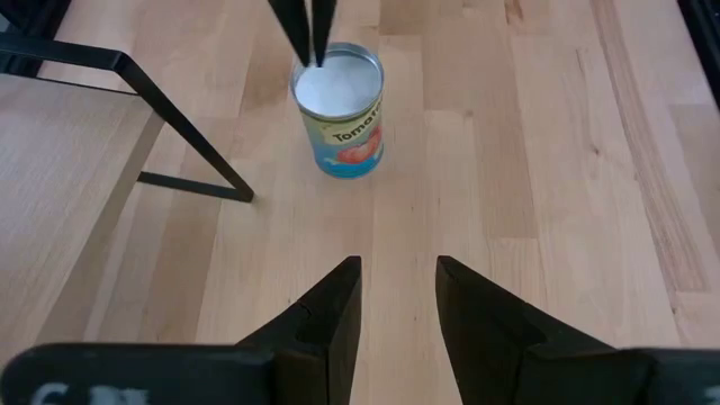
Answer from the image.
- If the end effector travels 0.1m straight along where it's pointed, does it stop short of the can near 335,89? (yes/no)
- Yes.
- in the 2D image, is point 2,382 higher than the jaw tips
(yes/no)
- No.
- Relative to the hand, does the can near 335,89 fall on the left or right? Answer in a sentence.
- For alignment with the can near 335,89, the direction of travel is left.
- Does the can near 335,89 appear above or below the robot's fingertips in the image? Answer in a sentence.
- In the image, the can near 335,89 is above the robot's fingertips.
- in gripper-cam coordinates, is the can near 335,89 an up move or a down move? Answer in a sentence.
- Judging by the wrist camera, the tool tip reaches alignment with the can near 335,89 by moving up.
